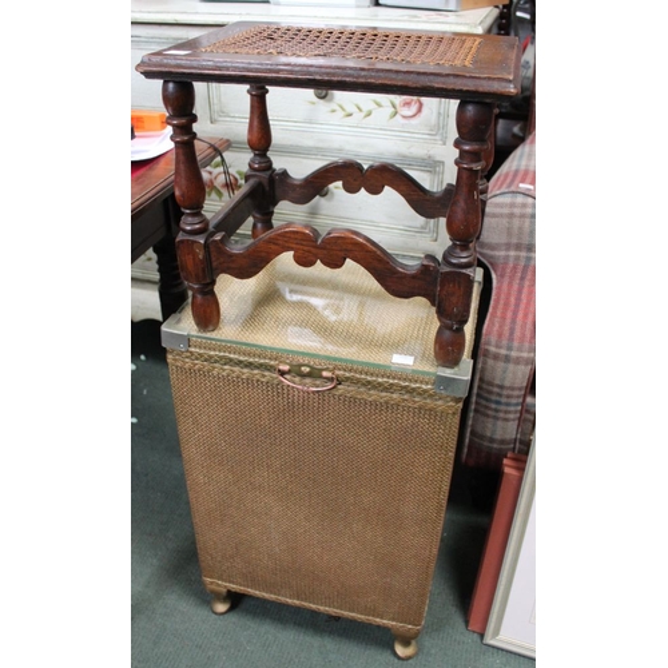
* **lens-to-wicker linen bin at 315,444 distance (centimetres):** 139
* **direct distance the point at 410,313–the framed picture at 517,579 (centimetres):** 45
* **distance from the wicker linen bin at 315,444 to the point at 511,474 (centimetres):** 30
